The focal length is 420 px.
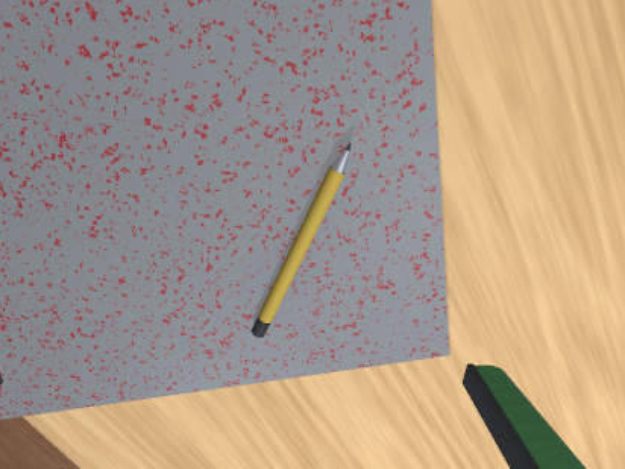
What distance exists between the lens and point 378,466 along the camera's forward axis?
28.6cm

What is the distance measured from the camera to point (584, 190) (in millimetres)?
217

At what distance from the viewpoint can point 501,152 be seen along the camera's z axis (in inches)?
8.20

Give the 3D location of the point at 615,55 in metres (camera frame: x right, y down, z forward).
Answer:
(0.127, -0.074, 0.195)

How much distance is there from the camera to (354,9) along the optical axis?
18.2cm

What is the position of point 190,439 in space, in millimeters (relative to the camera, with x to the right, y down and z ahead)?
(-84, 141, 271)

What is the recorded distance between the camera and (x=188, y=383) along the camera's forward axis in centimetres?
25.1

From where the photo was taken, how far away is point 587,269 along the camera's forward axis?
23.3cm

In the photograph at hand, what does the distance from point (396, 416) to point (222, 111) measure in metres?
0.212

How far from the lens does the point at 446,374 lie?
0.257 metres

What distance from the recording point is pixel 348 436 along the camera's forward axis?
274 millimetres

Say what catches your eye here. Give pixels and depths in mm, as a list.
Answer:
- pen (301, 243): 210 mm
